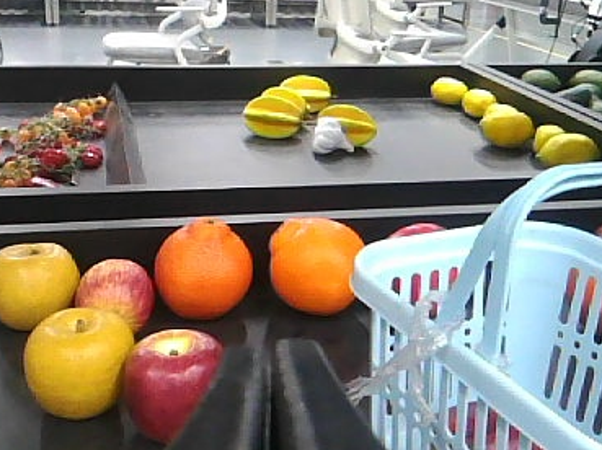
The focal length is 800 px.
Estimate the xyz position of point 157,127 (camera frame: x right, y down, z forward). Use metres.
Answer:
(-0.249, -0.169, 1.393)

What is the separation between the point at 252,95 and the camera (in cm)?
159.7

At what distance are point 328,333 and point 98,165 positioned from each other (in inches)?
22.61

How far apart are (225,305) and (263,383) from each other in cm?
65.6

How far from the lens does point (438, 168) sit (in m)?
1.249

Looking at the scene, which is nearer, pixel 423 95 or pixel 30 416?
pixel 30 416

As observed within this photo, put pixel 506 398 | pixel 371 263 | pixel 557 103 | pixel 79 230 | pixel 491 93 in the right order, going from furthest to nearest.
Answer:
1. pixel 491 93
2. pixel 557 103
3. pixel 79 230
4. pixel 371 263
5. pixel 506 398

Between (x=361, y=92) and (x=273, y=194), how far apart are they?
78.3 centimetres

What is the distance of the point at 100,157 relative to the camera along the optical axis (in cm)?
119.8

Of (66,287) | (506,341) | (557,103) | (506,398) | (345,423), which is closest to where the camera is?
(345,423)

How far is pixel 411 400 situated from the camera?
491 millimetres

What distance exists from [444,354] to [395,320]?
47mm

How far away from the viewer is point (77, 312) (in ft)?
2.060

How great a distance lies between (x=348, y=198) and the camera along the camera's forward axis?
957 millimetres

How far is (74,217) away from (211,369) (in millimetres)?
375

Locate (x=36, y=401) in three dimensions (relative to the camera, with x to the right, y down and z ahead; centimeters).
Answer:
(-20.6, 13.8, 63.1)

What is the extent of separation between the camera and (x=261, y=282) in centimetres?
83.5

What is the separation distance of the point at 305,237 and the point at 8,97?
0.936 meters

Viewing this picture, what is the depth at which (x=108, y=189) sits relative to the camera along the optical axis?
882 millimetres

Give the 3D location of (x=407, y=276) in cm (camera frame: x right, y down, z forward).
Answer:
(7.2, 3.5, 55.3)

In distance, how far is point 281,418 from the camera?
96 millimetres

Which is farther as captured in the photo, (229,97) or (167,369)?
(229,97)

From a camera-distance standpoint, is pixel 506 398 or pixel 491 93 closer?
pixel 506 398
